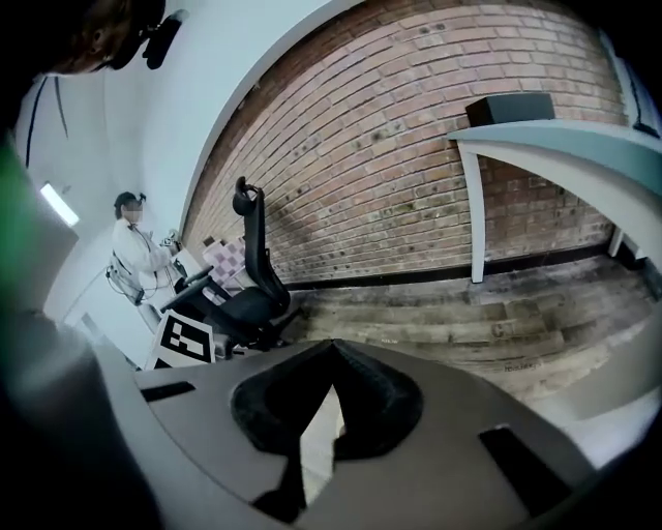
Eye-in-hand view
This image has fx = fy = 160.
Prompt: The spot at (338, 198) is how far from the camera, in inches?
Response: 32.1 in.

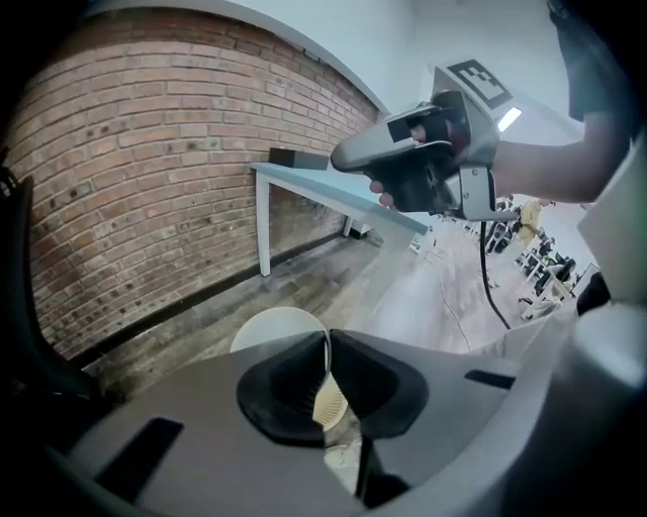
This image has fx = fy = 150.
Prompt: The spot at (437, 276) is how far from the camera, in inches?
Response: 63.4 in.

